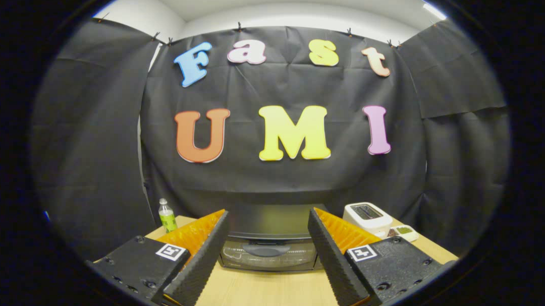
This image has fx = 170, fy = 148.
the green-labelled bottle at pixel (167, 215) depth beyond the dark toaster oven at pixel (268, 236): 13 cm
lens-to-white slot toaster at pixel (367, 218) distance: 40 cm
the spot at (227, 174) depth: 71 cm
depth reading for the spot at (160, 51): 73 cm
